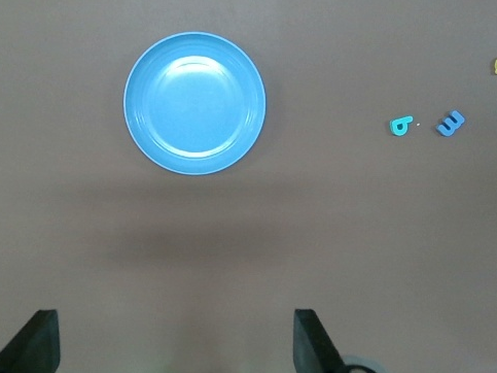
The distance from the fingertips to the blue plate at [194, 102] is 436 mm.
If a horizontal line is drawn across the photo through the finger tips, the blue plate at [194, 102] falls above it.
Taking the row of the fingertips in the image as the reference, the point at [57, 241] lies above it.
